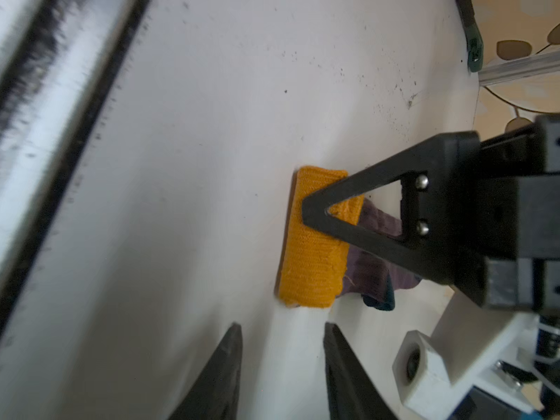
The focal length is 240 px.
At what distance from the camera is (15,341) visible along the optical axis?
77mm

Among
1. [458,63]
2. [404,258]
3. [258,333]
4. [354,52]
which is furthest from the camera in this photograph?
[458,63]

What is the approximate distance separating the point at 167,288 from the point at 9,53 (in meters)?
0.091

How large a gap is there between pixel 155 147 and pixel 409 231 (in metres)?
0.135

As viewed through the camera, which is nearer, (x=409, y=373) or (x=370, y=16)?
(x=409, y=373)

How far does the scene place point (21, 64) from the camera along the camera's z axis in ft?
0.229

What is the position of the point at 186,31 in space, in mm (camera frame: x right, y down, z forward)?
(-40, -73, 101)

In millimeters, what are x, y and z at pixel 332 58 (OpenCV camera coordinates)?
(38, -104, 170)

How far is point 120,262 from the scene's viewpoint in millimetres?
95

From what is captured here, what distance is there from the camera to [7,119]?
0.070 m

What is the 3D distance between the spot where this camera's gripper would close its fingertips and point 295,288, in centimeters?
5.0

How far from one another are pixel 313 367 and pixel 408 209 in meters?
0.148

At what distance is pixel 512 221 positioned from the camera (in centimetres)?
9.4

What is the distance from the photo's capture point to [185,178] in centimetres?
10.8

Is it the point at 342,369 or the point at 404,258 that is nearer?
the point at 342,369

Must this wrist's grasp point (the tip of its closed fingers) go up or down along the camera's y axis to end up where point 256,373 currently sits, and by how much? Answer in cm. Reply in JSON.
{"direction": "down", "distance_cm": 5.0}

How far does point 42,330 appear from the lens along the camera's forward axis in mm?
81

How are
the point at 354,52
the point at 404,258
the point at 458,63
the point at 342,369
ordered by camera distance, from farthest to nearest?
the point at 458,63 → the point at 354,52 → the point at 404,258 → the point at 342,369

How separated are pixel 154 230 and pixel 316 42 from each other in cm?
14.8

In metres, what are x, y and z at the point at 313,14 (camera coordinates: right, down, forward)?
(0.022, -0.120, 0.152)

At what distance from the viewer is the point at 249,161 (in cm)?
13.0

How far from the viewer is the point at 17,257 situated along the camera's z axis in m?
0.075

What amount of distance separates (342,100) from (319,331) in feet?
0.587

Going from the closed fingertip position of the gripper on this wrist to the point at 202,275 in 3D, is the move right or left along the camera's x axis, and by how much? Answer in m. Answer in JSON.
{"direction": "left", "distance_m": 0.038}

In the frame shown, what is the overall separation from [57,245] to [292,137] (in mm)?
123

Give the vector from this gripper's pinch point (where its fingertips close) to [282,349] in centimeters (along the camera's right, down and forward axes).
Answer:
(0.3, 4.5, 7.4)

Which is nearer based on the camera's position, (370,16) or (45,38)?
(45,38)
